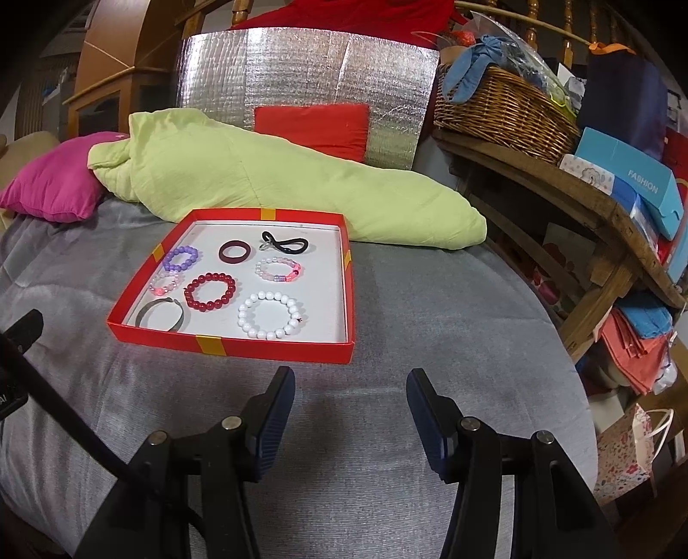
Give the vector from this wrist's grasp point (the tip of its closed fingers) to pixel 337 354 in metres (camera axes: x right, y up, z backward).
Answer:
(-0.011, -0.009, -0.101)

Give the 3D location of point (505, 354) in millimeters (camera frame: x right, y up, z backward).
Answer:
(202, -67, -293)

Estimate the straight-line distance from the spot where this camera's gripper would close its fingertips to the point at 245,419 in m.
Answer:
0.062

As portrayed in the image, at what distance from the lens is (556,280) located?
0.537 meters

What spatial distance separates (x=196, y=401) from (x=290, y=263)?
205 mm

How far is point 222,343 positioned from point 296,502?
144mm

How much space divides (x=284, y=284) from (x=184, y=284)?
129 millimetres

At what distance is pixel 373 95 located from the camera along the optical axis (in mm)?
733

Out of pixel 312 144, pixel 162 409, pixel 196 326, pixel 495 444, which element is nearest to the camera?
pixel 495 444

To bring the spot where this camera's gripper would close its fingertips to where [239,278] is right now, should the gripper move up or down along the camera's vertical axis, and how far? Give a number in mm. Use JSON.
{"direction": "up", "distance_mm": 66}

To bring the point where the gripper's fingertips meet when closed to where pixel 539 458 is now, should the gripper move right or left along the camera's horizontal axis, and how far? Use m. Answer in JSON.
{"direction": "right", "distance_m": 0.057}

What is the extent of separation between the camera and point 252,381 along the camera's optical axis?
212 millimetres

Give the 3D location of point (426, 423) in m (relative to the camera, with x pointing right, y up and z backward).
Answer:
(0.028, -0.043, -0.085)

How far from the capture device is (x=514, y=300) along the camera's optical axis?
0.394 meters

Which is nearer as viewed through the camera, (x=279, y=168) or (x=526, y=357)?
(x=526, y=357)

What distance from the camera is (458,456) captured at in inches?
2.61

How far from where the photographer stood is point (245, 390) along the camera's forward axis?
8.03 inches

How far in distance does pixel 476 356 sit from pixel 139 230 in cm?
59.3

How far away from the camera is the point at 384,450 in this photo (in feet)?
0.606

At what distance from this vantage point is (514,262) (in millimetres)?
842

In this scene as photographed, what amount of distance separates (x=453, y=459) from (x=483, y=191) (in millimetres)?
1144

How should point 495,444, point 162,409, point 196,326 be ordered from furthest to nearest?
point 196,326 → point 162,409 → point 495,444

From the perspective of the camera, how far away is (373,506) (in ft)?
0.492

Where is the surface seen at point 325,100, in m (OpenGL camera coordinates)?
(-0.084, 0.733, -0.748)

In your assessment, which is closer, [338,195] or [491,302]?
[491,302]

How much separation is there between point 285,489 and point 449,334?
0.806 ft

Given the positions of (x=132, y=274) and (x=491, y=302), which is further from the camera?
(x=491, y=302)
